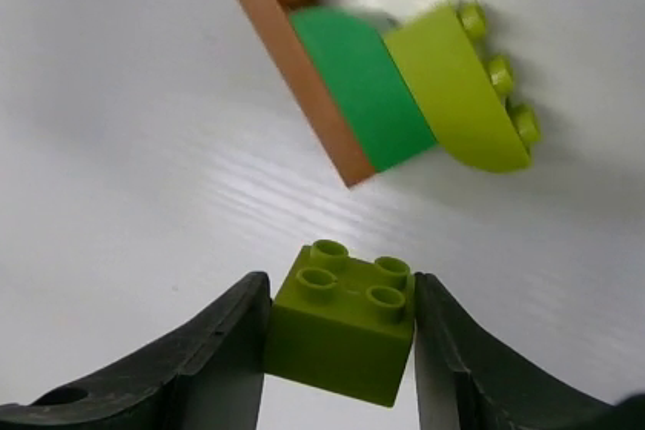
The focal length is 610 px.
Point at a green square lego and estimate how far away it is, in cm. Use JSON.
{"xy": [341, 323], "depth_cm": 12.5}
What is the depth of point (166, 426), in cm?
7.1
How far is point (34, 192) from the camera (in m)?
0.232
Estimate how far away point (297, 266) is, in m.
0.143
